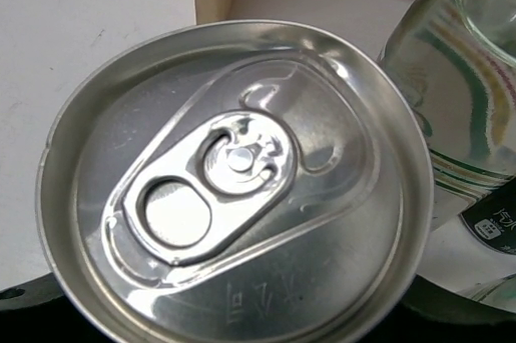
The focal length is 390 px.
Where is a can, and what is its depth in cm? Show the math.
Location: (235, 186)
Endpoints: (37, 200), (432, 200)
Size in the image = 432 - 37 = 395 px
Actual size ≈ 8.4 cm
Distance = focal length × actual size / size in the image = 390 × 8.4 / 395 = 8.3 cm
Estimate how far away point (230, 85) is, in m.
0.091
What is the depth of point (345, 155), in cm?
8.5
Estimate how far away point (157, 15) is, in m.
0.260
